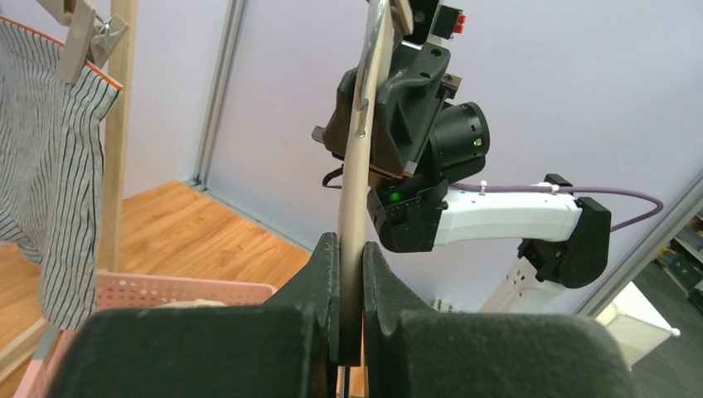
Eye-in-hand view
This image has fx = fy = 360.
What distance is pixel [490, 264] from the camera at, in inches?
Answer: 34 inches.
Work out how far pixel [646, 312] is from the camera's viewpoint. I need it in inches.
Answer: 70 inches.
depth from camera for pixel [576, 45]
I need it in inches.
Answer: 26 inches.
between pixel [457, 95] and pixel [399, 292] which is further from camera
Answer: Pixel [457, 95].
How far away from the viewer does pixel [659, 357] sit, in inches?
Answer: 107 inches.
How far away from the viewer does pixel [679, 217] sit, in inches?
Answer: 27 inches.
